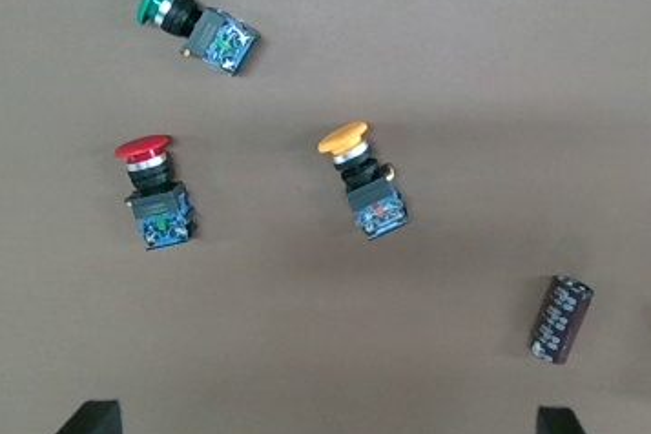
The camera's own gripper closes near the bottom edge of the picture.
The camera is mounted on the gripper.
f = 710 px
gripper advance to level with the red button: 0.337 meters.
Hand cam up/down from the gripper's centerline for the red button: Up.
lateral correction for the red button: Left.
